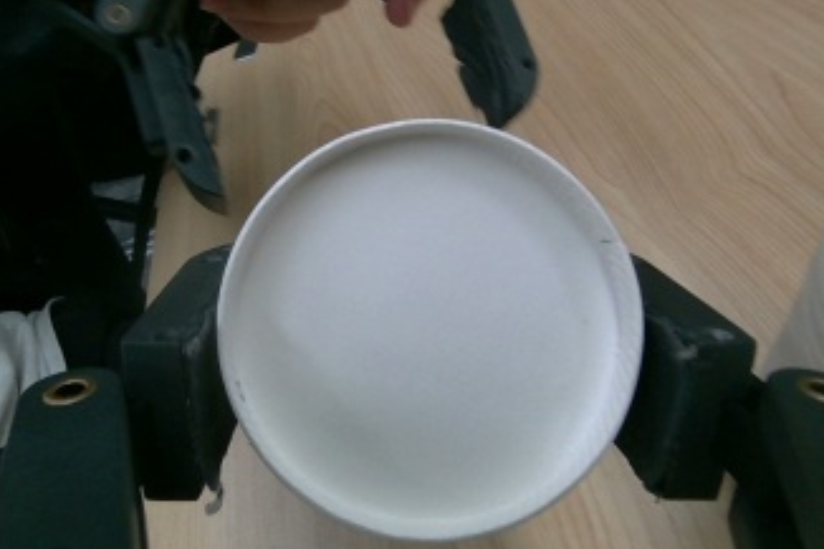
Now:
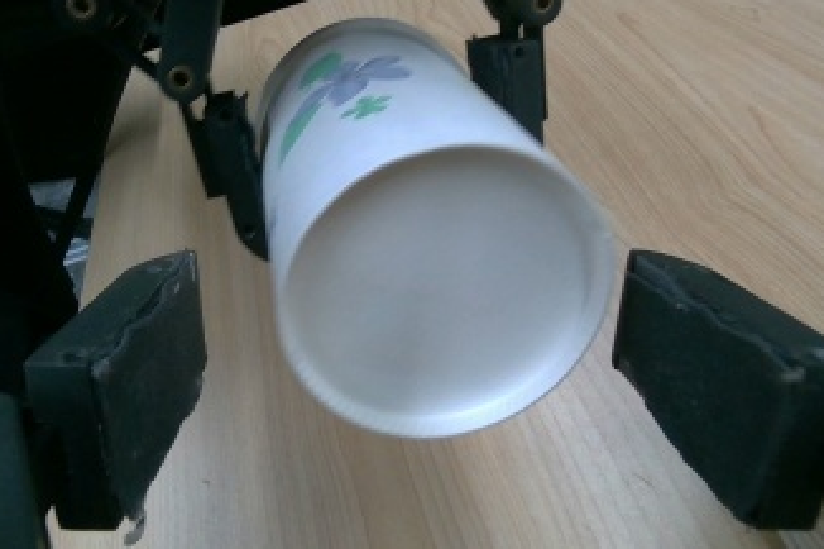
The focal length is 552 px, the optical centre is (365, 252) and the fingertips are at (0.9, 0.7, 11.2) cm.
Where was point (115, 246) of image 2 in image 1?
[173, 246]
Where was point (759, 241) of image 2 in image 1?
[765, 213]
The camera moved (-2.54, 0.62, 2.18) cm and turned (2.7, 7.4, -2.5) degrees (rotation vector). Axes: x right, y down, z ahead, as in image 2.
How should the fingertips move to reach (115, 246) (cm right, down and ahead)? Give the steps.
Same point in image 1: (173, 246)
Lens distortion: small
Corrected for the turn = (173, 246) rotated by (-2.7, -7.4, 2.5) degrees = (89, 262)
Shift in x = 89 - 115 = -26 px
Pixels from centre = 89 - 365 = -276 px
Depth = (focal length · move right - pixels from centre · move ahead) / shift = (552 · (-2.54) - (-276) · 2.18) / (-26) = (-1402.08 - (-601.68)) / (-26) = -800.4 / (-26) = 30.8 cm
Right of the camera = (x - centre x) · depth / focal length = (115 - 365) · 30.8 / 552 = -13.9 cm
Down from the camera = (y - centre y) · depth / focal length = (246 - 252) · 30.8 / 552 = -0.3 cm
From the fingertips = (right, down, depth) - fingertips = (-13.9, -0.3, 30.8) - (0.9, 0.7, 11.2) = (-14.8, -1.0, 19.6) cm
Is that point where the fingertips would close? no
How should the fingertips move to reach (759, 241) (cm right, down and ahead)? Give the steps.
Same point in image 1: (765, 213)
Lens distortion: small
Corrected for the turn = (765, 213) rotated by (-2.7, -7.4, 2.5) degrees = (665, 256)
Shift in x = 665 - 759 = -94 px
Pixels from centre = 665 - 365 = 300 px
Depth = (focal length · move right - pixels from centre · move ahead) / shift = (552 · (-2.54) - 300 · 2.18) / (-94) = (-1402.08 - 654) / (-94) = -2056.08 / (-94) = 21.9 cm
Right of the camera ≈ 15.9 cm
Down from the camera ≈ -0.4 cm
From the fingertips = (right, down, depth) - fingertips = (15.9, -0.4, 21.9) - (0.9, 0.7, 11.2) = (15.0, -1.1, 10.7) cm
Is that point where the fingertips would close? no
